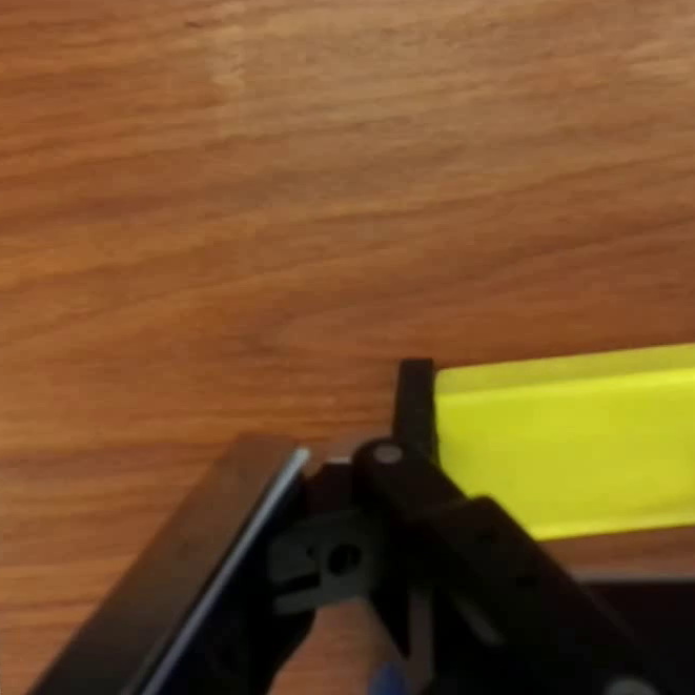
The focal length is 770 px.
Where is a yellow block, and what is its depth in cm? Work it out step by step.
Location: (627, 452)
Edges: (595, 353), (613, 533)
Size in pixels = sqrt((613 - 595)^2 + (533 - 353)^2) = 181 px
Physical size ≈ 3.6 cm
Depth = focal length * physical size / size in pixels = 770 * 3.6 / 181 = 15.3 cm
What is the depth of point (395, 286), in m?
0.18
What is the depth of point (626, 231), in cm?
18.1
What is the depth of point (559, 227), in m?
0.18
